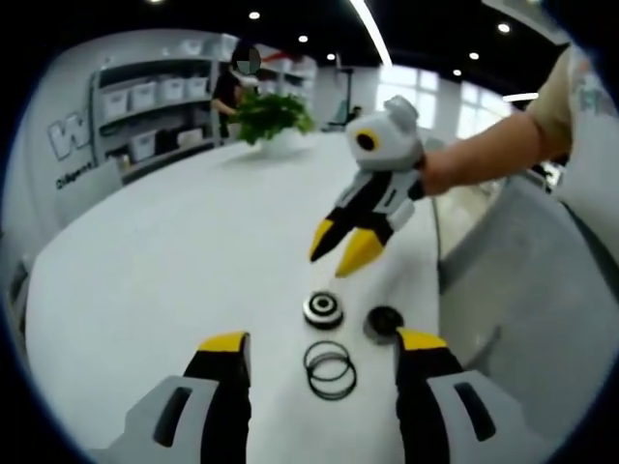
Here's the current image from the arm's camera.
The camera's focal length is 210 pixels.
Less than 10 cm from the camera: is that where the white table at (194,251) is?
nope
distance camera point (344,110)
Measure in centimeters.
177.8 cm
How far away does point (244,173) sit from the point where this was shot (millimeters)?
629 mm
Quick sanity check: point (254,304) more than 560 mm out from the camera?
nope
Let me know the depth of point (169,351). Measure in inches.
6.2 in
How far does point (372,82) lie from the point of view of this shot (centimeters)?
345.8 cm
